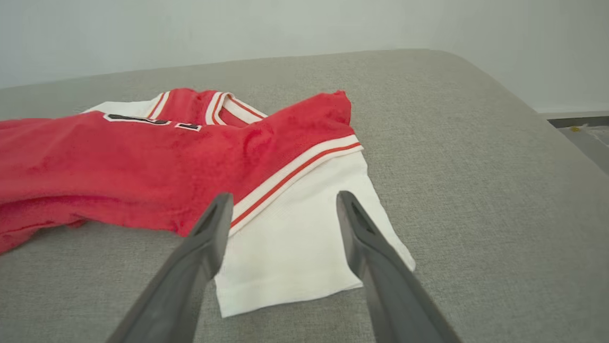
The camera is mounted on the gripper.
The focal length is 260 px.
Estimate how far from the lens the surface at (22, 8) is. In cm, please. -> 48.7 cm.
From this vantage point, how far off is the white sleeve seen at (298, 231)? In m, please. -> 0.191 m.
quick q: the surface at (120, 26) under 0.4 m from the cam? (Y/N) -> N.
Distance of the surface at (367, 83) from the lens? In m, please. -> 0.353 m.
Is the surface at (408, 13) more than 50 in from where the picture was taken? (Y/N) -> N.
